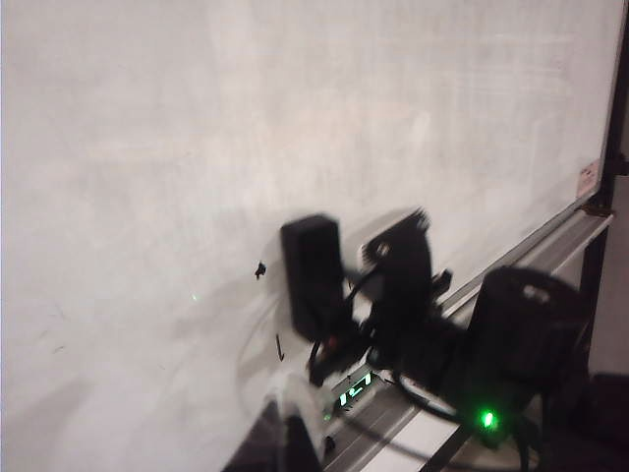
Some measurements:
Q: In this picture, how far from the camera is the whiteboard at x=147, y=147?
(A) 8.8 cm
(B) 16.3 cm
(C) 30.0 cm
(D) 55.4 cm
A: C
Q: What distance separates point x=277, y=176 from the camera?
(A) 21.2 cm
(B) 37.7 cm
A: B
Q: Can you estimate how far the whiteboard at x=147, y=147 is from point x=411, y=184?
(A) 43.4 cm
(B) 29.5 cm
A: B
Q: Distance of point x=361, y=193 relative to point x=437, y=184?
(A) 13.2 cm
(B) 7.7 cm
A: A
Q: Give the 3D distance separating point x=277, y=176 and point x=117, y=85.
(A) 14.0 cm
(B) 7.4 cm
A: A
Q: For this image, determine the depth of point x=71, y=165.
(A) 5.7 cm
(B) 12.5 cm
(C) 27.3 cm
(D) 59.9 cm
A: C
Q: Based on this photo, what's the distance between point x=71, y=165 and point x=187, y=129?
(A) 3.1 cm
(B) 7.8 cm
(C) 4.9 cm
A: B
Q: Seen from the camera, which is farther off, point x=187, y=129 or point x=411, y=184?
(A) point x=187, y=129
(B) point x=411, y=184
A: B
